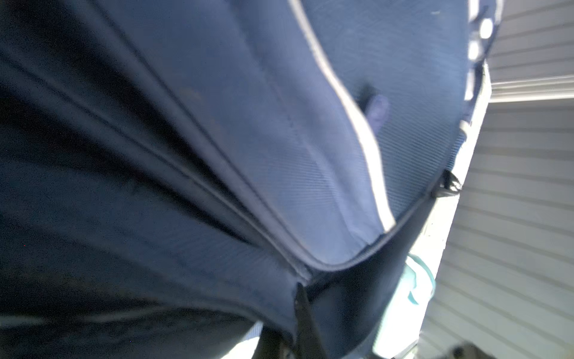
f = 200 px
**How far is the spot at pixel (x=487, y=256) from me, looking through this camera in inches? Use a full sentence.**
From the viewpoint of this photo, the spot at pixel (x=487, y=256) is 22 inches away.

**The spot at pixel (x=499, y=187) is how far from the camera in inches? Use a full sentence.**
From the viewpoint of this photo, the spot at pixel (x=499, y=187) is 23 inches away.

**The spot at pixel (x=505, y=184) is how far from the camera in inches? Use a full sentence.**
The spot at pixel (x=505, y=184) sits 22 inches from the camera.

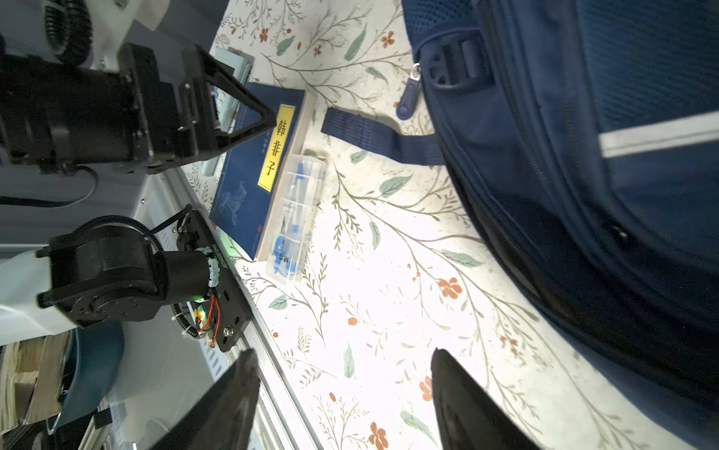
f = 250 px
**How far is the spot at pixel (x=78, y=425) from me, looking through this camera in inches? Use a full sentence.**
From the viewpoint of this photo, the spot at pixel (x=78, y=425) is 21 inches away.

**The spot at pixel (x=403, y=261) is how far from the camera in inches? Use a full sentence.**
From the viewpoint of this photo, the spot at pixel (x=403, y=261) is 8 inches away.

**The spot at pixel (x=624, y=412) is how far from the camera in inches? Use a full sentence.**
The spot at pixel (x=624, y=412) sits 5 inches from the camera.

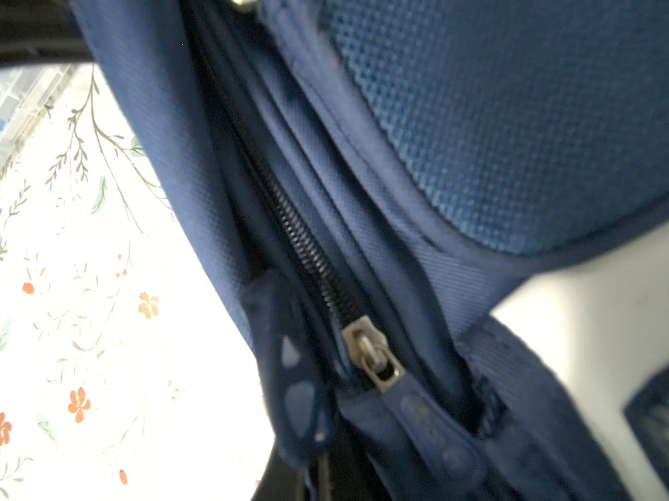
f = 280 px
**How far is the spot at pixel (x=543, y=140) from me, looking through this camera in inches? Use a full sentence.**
From the viewpoint of this photo, the spot at pixel (x=543, y=140) is 2 inches away.

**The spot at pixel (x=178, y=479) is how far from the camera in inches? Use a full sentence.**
From the viewpoint of this photo, the spot at pixel (x=178, y=479) is 6 inches away.

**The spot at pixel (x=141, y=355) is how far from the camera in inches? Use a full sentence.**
The spot at pixel (x=141, y=355) sits 6 inches from the camera.

